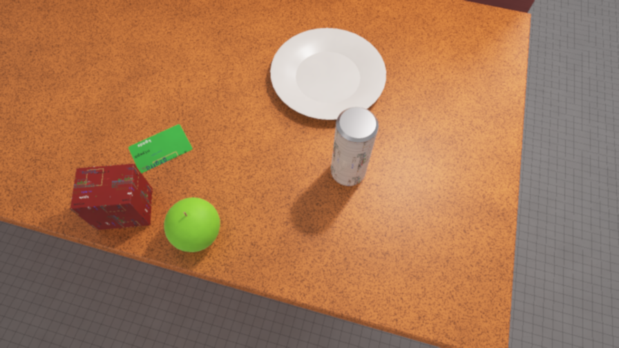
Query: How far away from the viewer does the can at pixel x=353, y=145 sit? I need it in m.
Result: About 0.541 m.
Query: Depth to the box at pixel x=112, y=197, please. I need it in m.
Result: About 0.552 m.
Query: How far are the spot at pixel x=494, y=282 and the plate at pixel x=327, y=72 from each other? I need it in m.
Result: About 0.414 m.
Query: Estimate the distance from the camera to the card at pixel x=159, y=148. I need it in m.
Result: About 0.675 m.
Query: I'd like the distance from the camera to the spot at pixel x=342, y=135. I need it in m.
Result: About 0.537 m.
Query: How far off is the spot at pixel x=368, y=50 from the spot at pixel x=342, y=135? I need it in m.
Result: About 0.274 m.
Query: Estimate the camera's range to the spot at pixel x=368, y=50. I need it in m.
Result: About 0.748 m.
